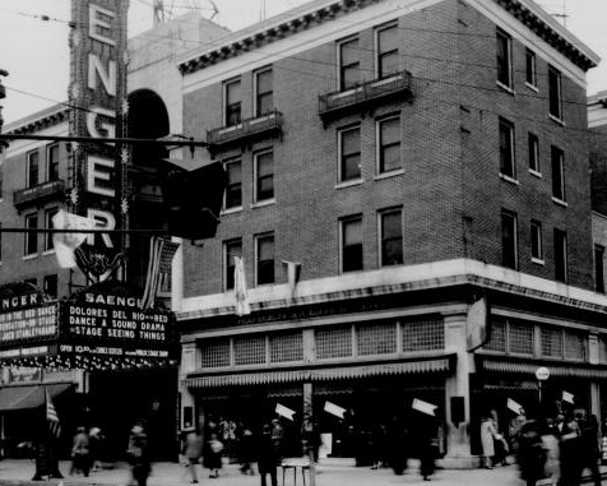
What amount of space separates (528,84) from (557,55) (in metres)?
3.05

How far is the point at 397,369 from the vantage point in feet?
86.5

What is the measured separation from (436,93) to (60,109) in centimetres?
1782

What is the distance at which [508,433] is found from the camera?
26434 millimetres

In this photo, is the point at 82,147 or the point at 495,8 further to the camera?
the point at 495,8

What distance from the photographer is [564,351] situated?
97.3 ft

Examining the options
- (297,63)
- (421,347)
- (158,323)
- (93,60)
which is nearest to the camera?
(93,60)

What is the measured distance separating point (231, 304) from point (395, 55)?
436 inches

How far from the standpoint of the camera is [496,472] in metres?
22.7

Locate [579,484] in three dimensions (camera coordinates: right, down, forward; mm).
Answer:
(6216, 5434, 17667)

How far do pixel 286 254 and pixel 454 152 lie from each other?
7.68m

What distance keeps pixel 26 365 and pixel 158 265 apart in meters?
5.09

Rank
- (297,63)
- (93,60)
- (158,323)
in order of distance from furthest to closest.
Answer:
(297,63) → (158,323) → (93,60)

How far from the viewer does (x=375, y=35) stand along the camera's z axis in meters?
28.8

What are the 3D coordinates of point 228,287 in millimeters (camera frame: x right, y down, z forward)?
(-2813, 1754, 32595)

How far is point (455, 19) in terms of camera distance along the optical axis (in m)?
26.8

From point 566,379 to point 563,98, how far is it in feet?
36.3

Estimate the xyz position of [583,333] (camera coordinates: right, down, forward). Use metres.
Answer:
(10.92, 3.49, 31.06)

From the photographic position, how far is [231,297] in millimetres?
32222

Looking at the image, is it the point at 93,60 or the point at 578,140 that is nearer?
the point at 93,60

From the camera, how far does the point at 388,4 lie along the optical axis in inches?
1121

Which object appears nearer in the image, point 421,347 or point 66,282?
point 421,347

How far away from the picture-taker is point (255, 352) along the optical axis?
102ft
